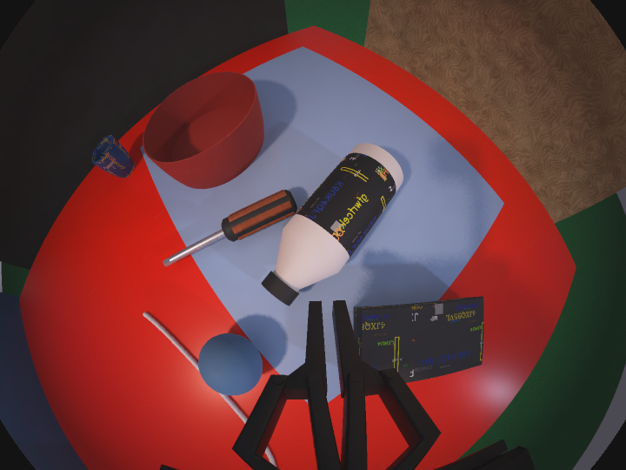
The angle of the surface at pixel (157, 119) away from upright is 1°.
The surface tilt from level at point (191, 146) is 0°.
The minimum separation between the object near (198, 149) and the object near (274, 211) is 5cm.
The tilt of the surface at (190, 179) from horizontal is 86°.
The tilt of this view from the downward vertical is 16°.
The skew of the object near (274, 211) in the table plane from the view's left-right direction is 26°.
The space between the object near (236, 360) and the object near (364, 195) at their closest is 5cm.
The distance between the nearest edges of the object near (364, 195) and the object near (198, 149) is 9cm.
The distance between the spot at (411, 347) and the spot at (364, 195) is 13cm.
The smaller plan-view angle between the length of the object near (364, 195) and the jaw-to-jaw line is 51°.
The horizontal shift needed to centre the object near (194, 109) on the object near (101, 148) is 16cm.
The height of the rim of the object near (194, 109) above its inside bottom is 6cm.
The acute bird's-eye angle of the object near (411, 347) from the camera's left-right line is 0°.
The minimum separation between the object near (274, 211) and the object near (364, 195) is 1cm.
